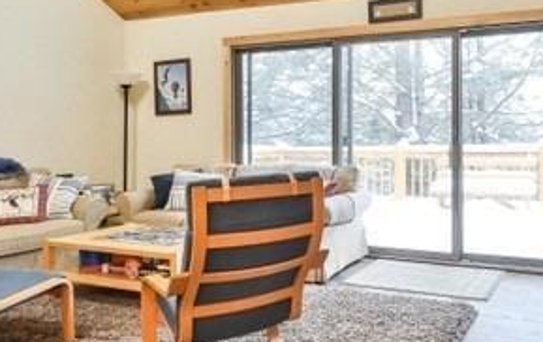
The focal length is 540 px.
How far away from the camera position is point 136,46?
5.88 meters

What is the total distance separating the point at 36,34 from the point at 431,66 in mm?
3430

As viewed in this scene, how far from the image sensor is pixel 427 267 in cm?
415

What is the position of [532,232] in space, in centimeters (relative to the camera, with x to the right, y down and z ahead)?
(213, 50, 416)

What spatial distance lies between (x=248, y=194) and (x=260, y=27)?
3.37 m

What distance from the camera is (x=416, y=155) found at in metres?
4.53

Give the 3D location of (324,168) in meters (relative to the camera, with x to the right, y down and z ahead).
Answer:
(0.46, -0.02, 4.47)

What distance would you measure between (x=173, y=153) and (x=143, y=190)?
94 cm

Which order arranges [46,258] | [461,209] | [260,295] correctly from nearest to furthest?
1. [260,295]
2. [46,258]
3. [461,209]

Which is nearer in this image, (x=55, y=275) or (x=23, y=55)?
(x=55, y=275)

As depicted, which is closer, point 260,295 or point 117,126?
point 260,295

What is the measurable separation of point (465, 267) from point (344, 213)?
1.06 metres

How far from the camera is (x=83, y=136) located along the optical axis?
18.2ft

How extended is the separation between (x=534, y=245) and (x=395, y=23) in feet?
6.97

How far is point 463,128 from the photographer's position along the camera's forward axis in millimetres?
4216

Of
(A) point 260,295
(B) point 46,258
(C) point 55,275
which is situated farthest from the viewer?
(B) point 46,258

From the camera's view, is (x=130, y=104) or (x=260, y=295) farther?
(x=130, y=104)

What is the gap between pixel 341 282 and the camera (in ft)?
12.6

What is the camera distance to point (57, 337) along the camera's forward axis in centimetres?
300

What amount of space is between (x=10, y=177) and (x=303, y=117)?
242cm

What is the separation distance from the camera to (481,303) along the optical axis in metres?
3.24

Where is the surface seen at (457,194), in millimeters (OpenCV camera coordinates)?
(1522, 191, 4235)

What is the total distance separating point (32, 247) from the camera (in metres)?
4.02
